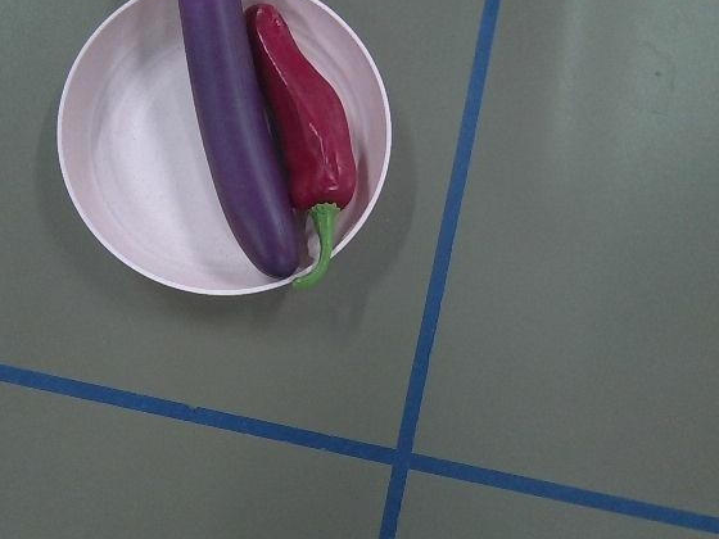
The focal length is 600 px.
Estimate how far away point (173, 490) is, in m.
0.36
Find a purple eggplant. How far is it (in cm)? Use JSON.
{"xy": [240, 149], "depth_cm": 33.6}
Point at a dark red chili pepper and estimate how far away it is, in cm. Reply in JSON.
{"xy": [306, 107], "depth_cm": 34.7}
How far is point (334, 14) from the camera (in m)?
0.36
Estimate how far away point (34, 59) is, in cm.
38.5
